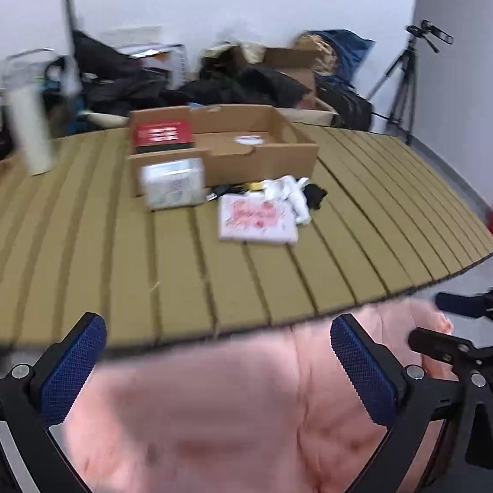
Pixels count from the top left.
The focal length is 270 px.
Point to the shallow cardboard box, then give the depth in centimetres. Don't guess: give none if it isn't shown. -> [254, 153], 39.3 cm
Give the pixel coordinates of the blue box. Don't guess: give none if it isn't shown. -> none
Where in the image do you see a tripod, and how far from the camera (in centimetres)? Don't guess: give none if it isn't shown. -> [404, 79], 87.7 cm
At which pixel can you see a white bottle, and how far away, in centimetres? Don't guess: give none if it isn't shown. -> [31, 131], 38.3 cm
